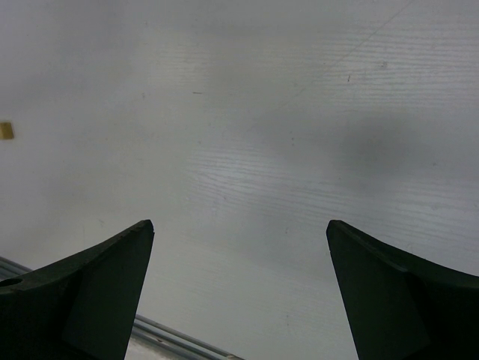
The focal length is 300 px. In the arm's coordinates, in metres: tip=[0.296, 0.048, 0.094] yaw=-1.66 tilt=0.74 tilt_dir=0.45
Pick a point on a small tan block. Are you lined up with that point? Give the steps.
Small tan block: at (5, 127)
Spot straight below the gripper: (295, 183)
Gap right in the image ~ -0.383 m
Gap up in the image ~ 0.043 m
Image right, in the arm's axes = (cos(yaw), sin(yaw)) = (cos(-1.66), sin(-1.66)) = (-0.089, -0.996)
Image up, in the arm's axes = (-sin(yaw), cos(yaw)) = (0.996, -0.089)
Move = gap right * image right + gap up * image up = -0.383 * (-0.089, -0.996) + 0.043 * (0.996, -0.089) = (0.077, 0.378) m
Target = tip + move = (0.296, 0.048) + (0.077, 0.378) = (0.373, 0.426) m
Length of the move = sqrt(0.077**2 + 0.378**2) = 0.386 m
Lined up (within 0.02 m)? 0.386 >= 0.02, so no
